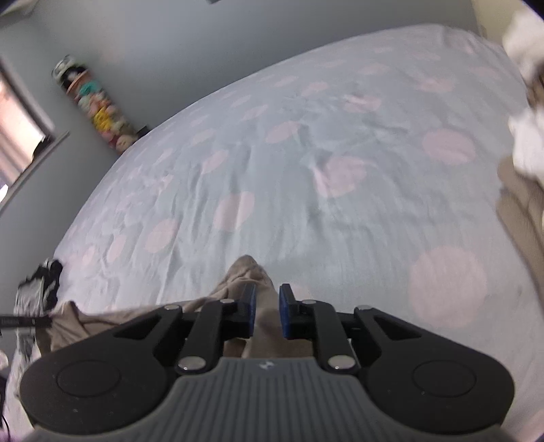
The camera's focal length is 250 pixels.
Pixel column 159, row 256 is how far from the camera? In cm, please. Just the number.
37.9
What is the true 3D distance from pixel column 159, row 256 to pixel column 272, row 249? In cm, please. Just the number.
20.0
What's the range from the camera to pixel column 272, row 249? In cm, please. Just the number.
28.4
